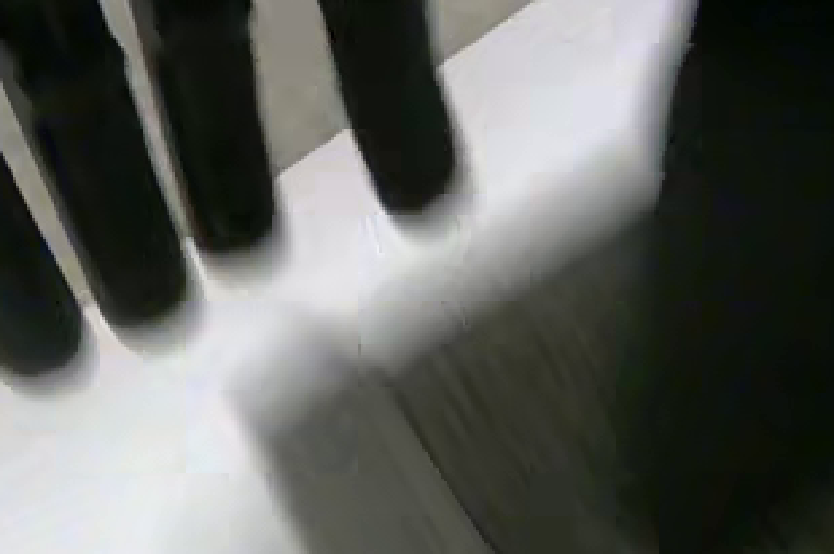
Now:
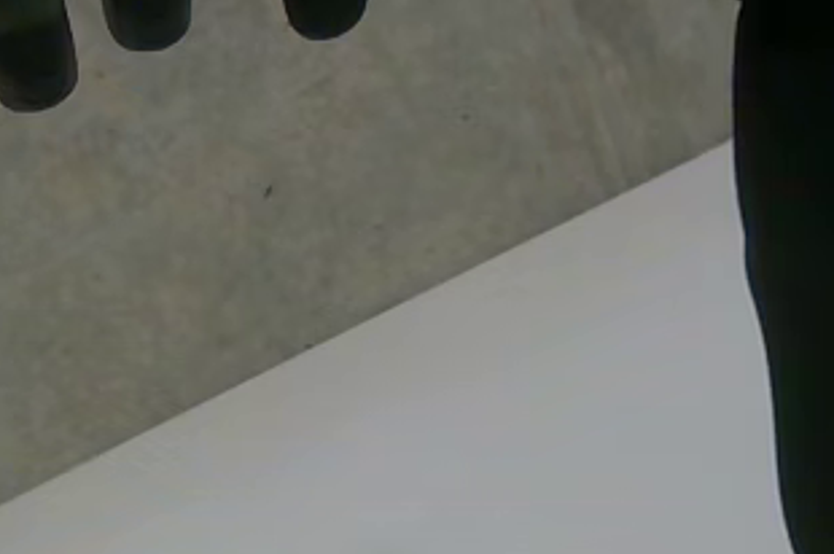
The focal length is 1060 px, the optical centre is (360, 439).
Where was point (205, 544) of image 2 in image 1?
[277, 360]
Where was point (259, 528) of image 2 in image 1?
[345, 330]
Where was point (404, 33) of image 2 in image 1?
out of view
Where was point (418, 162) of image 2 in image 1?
out of view
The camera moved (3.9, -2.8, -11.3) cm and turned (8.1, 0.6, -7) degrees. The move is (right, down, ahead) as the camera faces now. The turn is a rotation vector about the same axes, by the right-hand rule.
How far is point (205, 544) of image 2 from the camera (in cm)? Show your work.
Same point in image 1: (277, 360)
Lens distortion: small
Corrected for the turn = (277, 360) rotated by (-8.1, -0.6, 7) degrees = (267, 500)
Shift in x = 267 - 205 = 62 px
Pixels from centre = 267 - 360 = -93 px
Depth = (focal length * move right - pixels from centre * move ahead) / shift = (1060 * 3.9 - (-93) * (-11.3)) / 62 = (4134 - 1050.9) / 62 = 3083.1 / 62 = 49.7 cm
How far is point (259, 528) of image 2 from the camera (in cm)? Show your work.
Same point in image 1: (345, 330)
Lens distortion: small
Corrected for the turn = (345, 330) rotated by (-8.1, -0.6, 7) degrees = (338, 478)
Shift in x = 338 - 259 = 79 px
Pixels from centre = 338 - 360 = -22 px
Depth = (focal length * move right - pixels from centre * move ahead) / shift = (1060 * 3.9 - (-22) * (-11.3)) / 79 = (4134 - 248.6) / 79 = 3885.4 / 79 = 49.2 cm
